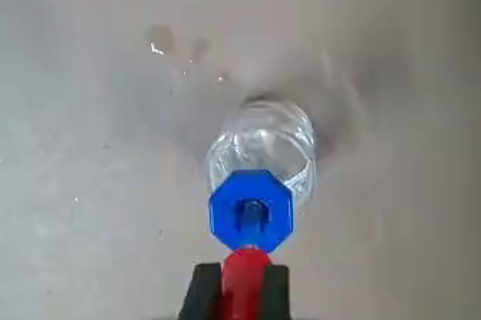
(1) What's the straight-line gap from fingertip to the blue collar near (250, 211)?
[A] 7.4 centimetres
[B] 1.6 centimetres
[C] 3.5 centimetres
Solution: [A] 7.4 centimetres
